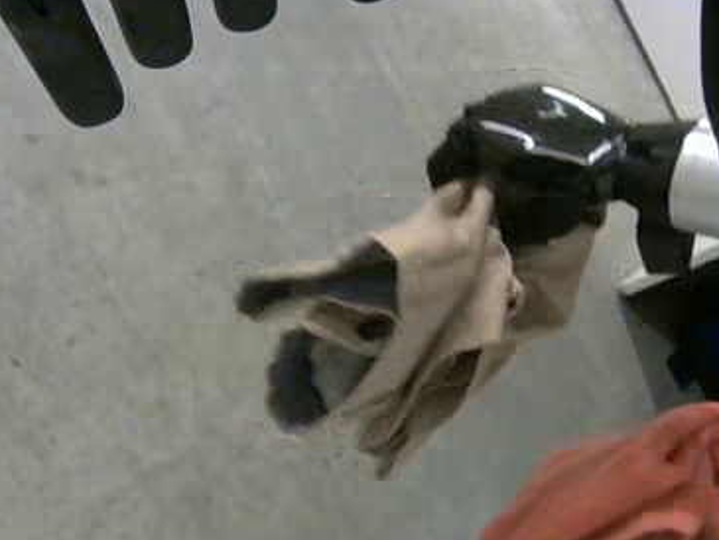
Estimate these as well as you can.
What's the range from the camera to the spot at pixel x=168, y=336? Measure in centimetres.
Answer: 81.5 cm.
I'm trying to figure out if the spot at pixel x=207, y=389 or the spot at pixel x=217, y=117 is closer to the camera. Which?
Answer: The spot at pixel x=207, y=389.
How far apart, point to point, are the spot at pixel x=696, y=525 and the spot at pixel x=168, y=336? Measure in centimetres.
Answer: 54.2 cm.
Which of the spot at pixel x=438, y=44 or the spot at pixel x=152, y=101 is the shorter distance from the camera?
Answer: The spot at pixel x=152, y=101.
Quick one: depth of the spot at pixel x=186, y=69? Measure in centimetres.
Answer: 99.1 cm.
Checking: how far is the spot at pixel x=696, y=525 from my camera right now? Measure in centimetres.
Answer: 48.1 cm.
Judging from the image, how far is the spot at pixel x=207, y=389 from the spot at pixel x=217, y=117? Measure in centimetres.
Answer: 36.5 cm.
